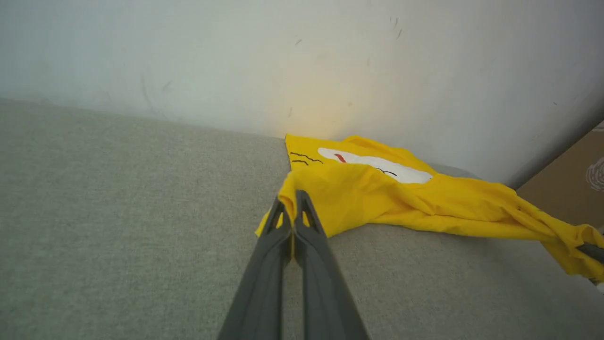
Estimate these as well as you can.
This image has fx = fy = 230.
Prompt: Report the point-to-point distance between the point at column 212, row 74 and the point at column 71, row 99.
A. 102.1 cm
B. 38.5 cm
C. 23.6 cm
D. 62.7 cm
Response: C

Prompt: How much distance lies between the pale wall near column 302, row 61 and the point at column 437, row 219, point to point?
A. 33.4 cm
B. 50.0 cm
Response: A

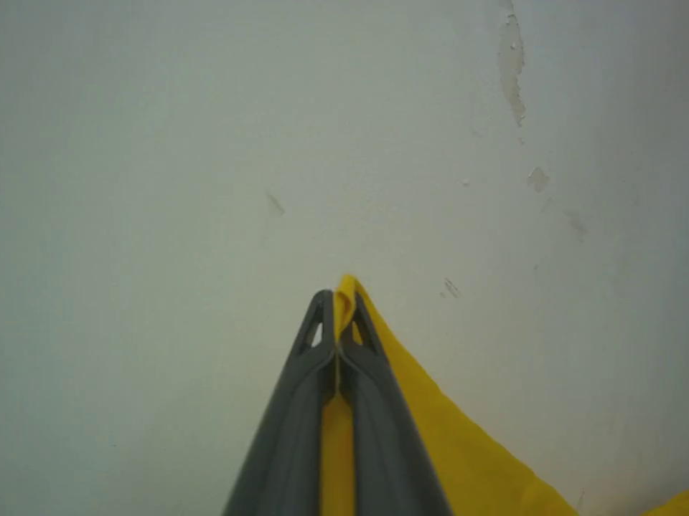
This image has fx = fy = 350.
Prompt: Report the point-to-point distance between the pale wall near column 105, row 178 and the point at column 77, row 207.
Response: 2.0 cm

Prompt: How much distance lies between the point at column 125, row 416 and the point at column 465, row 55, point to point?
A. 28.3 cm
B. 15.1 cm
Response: A

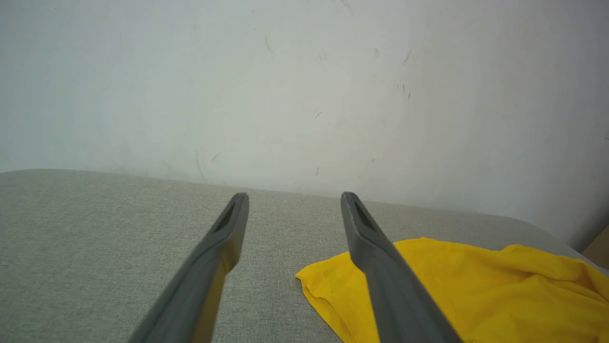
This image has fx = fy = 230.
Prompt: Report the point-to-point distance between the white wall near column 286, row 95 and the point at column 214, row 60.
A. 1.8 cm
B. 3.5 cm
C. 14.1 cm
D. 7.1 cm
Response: C

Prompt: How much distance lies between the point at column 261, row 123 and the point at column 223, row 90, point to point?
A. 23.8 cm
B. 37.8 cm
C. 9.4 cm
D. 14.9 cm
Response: C

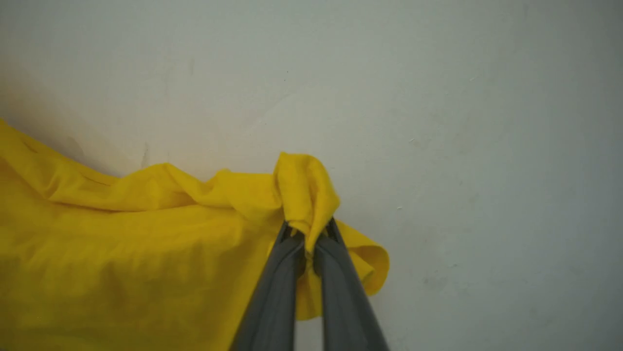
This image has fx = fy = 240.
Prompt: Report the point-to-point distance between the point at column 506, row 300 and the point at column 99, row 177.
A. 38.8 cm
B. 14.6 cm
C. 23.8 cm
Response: A

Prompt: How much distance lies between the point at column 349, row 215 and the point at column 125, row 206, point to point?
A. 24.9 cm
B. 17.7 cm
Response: B

